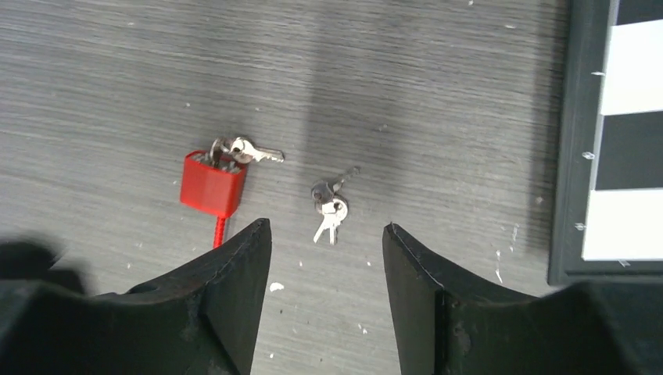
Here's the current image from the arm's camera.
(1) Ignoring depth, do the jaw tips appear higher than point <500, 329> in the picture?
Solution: Yes.
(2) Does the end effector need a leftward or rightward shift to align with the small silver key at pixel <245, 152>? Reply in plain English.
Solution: The small silver key at pixel <245, 152> is positioned to the gripper's left.
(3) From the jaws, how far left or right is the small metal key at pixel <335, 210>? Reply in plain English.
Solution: The lateral move that lines the hand up with the small metal key at pixel <335, 210> is 0.4 centimeters right.
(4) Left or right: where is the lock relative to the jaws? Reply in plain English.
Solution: The side of the gripper that the lock is on is the left.
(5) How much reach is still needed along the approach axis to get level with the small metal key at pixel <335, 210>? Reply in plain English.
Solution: In the gripper's forward direction, the gap from the tips to the small metal key at pixel <335, 210> measures 3.8 centimeters.
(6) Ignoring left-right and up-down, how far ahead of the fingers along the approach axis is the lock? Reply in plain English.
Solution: The forward offset of the lock from the gripper's fingertips along the approach axis is 4.7 centimeters.
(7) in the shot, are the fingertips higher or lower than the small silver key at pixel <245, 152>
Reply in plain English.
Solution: The fingertips are lower in the shot.
